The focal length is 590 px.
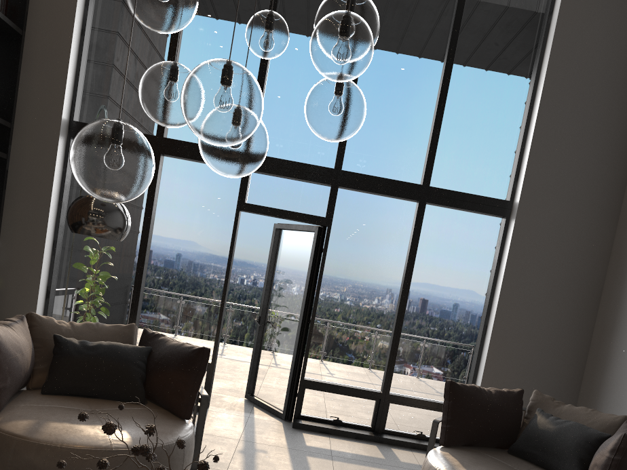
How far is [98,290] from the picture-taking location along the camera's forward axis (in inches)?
230

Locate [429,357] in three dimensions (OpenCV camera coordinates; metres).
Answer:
(1.16, 1.22, 5.83)

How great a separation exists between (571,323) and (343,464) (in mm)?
2612

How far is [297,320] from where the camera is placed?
19.5ft

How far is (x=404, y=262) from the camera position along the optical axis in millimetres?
5887

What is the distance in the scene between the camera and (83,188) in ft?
5.76

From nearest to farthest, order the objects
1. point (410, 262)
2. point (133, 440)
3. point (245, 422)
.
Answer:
point (133, 440) → point (245, 422) → point (410, 262)

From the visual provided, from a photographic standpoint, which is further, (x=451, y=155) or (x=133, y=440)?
(x=451, y=155)

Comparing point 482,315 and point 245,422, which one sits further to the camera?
point 482,315

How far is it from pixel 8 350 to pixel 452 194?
13.4 ft

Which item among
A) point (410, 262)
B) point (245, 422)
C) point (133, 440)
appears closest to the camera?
point (133, 440)

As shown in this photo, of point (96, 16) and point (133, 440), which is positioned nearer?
point (133, 440)

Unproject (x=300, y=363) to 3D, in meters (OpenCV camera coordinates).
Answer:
(-0.13, 1.28, 5.80)

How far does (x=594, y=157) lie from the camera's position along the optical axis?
570 centimetres

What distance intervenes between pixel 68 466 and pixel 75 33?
13.7ft

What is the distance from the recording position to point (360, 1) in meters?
2.04

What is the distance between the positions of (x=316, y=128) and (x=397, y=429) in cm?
423

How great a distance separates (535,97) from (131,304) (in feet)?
14.2

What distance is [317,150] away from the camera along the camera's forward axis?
5.95 metres

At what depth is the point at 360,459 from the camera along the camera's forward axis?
4886mm

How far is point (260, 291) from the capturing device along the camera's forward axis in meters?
23.2

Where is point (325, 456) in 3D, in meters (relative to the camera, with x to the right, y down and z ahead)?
(0.10, 1.86, 4.81)

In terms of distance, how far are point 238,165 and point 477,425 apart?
3207mm
